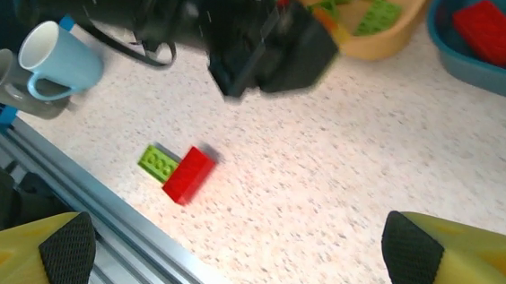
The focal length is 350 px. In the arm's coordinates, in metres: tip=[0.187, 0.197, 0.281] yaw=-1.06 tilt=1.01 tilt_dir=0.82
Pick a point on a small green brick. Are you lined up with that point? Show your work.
Small green brick: pixel (154, 162)
Going straight down, the gripper lands at: (371, 264)
Offset right in the picture ≈ -0.243 m
Offset up in the picture ≈ 0.126 m
Picture right, in the arm's axes = (cos(yaw), sin(yaw)) = (cos(-1.06), sin(-1.06)) = (0.489, -0.872)
Picture up, in the arm's axes = (-sin(yaw), cos(yaw)) = (0.872, 0.489)
Move = offset right · picture right + offset up · picture up = -0.243 · (0.489, -0.872) + 0.126 · (0.872, 0.489) = (-0.009, 0.274) m
Target = tip + move = (0.187, 0.197) + (-0.009, 0.274) = (0.178, 0.471) m
Distance to move = √((-0.009)² + 0.274²) = 0.274 m
Lined up (within 0.02 m)? 0.274 ≥ 0.02, so no
